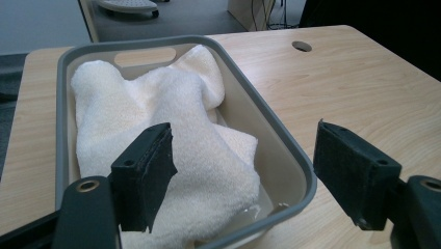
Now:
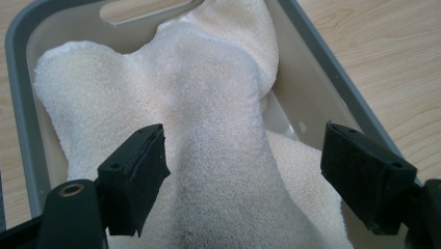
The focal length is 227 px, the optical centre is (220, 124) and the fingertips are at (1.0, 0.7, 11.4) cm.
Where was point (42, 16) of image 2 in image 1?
[81, 53]
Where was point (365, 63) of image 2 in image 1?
[288, 109]
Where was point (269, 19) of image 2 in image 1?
[218, 70]
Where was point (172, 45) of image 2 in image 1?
[157, 73]
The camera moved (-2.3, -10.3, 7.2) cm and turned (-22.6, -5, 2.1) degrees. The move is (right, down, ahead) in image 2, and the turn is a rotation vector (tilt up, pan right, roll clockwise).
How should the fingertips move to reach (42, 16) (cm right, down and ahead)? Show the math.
Match in image 1: (81, 53)
Lens distortion: small
Without the rotation = (81, 53) rotated by (22.6, 5, -2.1) degrees = (75, -52)
Disparity in y = -52 - 16 = -68 px
Pixels from centre = -52 - 124 = -176 px
Depth = (focal length * move down - pixels from centre * move ahead) / disparity = (227 * (-10.3) - (-176) * 7.2) / (-68) = (-2338.1 - (-1267.2)) / (-68) = -1070.9 / (-68) = 15.7 cm
Right of the camera ~ -12.5 cm
Down from the camera ~ -7.6 cm
From the fingertips = (right, down, depth) - fingertips = (-12.5, -7.6, 15.7) - (1.0, 0.7, 11.4) = (-13.5, -8.3, 4.3) cm
Between the fingers? no
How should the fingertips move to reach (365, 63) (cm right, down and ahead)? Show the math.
Match in image 1: (288, 109)
Lens distortion: small
Without the rotation = (288, 109) rotated by (22.6, 5, -2.1) degrees = (318, 6)
Disparity in y = 6 - 63 = -57 px
Pixels from centre = 6 - 124 = -118 px
Depth = (focal length * move down - pixels from centre * move ahead) / disparity = (227 * (-10.3) - (-118) * 7.2) / (-57) = (-2338.1 - (-849.6)) / (-57) = -1488.5 / (-57) = 26.1 cm
Right of the camera ~ 16.9 cm
Down from the camera ~ -7.1 cm
From the fingertips = (right, down, depth) - fingertips = (16.9, -7.1, 26.1) - (1.0, 0.7, 11.4) = (15.9, -7.8, 14.7) cm
Between the fingers? no
